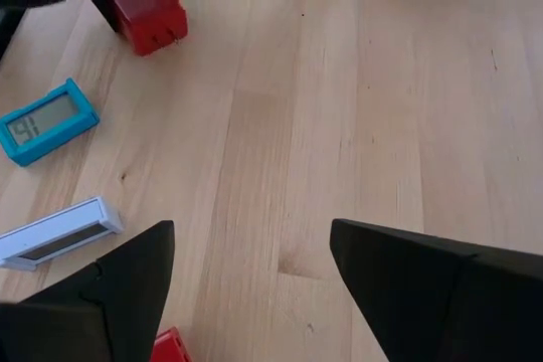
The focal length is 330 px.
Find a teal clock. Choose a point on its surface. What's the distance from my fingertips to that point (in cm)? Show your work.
Where the fingertips would meet: at (257, 236), depth: about 10.9 cm
Teal clock: at (33, 130), depth: about 22.3 cm
Forward = object depth - fingertip depth = 22.3 - 10.9 = 11.4 cm
Right of the fingertips: about -14.2 cm
Down from the fingertips: about -5.3 cm
Distance = sqrt(forward^2 + right^2 + down^2) = sqrt(11.4^2 + (-14.2)^2 + (-5.3)^2) = 19.0 cm
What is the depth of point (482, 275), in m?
0.06
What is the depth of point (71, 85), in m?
0.23
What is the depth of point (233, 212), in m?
0.22
